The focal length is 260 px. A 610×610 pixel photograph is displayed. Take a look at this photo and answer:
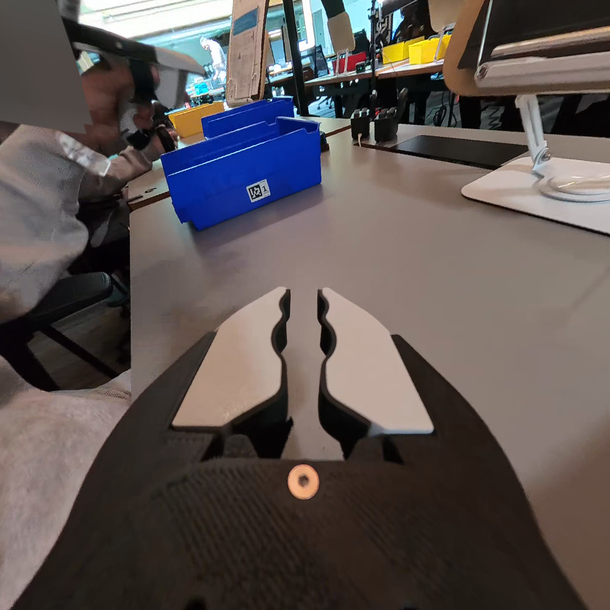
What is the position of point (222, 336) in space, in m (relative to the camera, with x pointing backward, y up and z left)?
(-0.093, -0.012, 0.030)

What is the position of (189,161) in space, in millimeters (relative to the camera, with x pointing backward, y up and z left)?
(-564, 315, 255)

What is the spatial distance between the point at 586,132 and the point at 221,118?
1.968 meters

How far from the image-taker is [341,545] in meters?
0.043

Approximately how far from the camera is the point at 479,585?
0.128 feet

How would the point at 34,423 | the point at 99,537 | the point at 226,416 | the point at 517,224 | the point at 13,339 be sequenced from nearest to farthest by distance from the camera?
the point at 99,537 → the point at 226,416 → the point at 34,423 → the point at 517,224 → the point at 13,339

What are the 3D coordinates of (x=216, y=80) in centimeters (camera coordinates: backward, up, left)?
(-451.9, 395.8, 156.8)

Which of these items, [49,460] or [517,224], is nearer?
[49,460]

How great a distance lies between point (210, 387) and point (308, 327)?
7.25 inches

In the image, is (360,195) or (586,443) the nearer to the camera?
(586,443)

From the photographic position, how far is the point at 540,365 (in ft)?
0.605

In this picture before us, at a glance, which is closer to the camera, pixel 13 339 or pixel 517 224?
pixel 517 224

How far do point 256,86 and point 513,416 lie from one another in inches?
51.06

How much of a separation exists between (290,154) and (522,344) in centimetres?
44.0

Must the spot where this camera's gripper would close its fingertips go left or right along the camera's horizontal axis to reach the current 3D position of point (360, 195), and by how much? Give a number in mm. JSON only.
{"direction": "right", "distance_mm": 98}

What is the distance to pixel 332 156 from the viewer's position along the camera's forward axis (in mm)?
641

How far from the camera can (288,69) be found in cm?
403.1

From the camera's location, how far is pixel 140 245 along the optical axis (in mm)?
484

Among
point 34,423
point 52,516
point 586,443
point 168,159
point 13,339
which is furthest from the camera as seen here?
point 168,159

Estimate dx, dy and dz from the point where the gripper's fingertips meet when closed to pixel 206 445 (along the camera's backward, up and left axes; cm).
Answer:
(8.6, -4.0, 2.3)

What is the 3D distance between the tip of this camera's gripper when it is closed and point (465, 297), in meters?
0.180

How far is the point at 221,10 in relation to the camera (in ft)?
14.834

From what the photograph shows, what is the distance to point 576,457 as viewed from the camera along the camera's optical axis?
5.71 inches

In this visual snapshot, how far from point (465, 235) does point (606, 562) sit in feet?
0.936

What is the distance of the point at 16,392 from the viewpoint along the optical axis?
24.9cm

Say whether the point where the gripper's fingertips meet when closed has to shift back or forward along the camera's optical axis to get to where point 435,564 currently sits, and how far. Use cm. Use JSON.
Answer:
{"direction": "back", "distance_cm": 10.5}

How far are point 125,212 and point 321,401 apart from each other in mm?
1190
